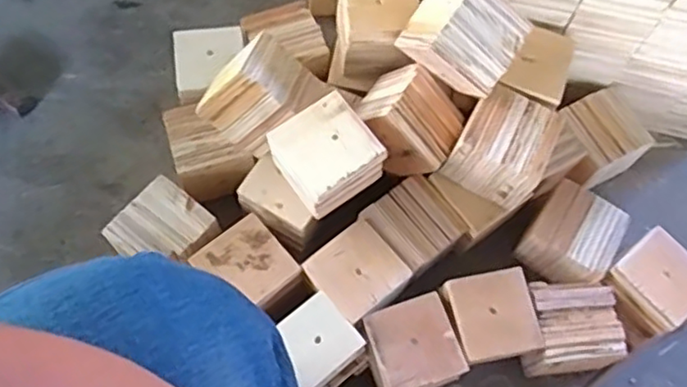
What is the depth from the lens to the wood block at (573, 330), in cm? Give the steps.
Edge pixels: (520, 356), (626, 355)
Actual size across the line of sight ≈ 12.5 cm
Size in pixels = √((626 - 520)² + (356 - 355)²) = 106 px
Focal length ≈ 650 px
Distance = focal length × actual size / size in pixels = 650 × 12.5 / 106 = 76.7 cm
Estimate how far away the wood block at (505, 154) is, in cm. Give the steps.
Edge pixels: (525, 96), (478, 195)
Actual size across the line of sight ≈ 12.5 cm
Size in pixels = √((525 - 478)² + (195 - 96)²) = 110 px
Distance = focal length × actual size / size in pixels = 650 × 12.5 / 110 = 73.9 cm
